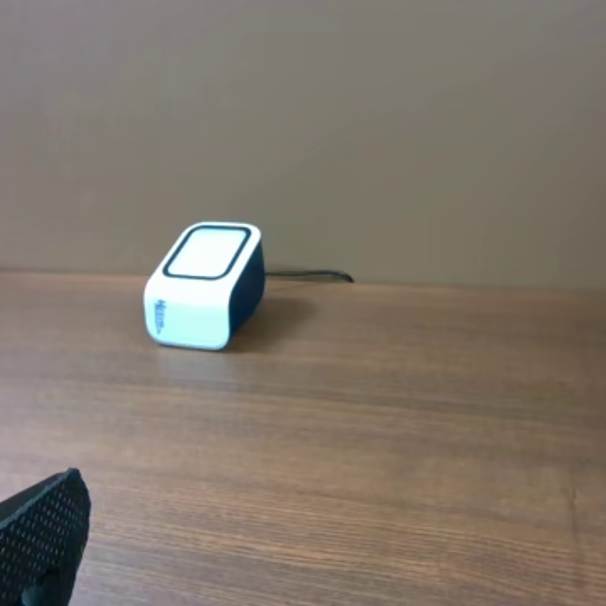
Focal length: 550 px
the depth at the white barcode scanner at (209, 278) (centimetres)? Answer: Its depth is about 50.7 centimetres.
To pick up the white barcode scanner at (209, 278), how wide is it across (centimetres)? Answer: I'd put it at 11.1 centimetres.
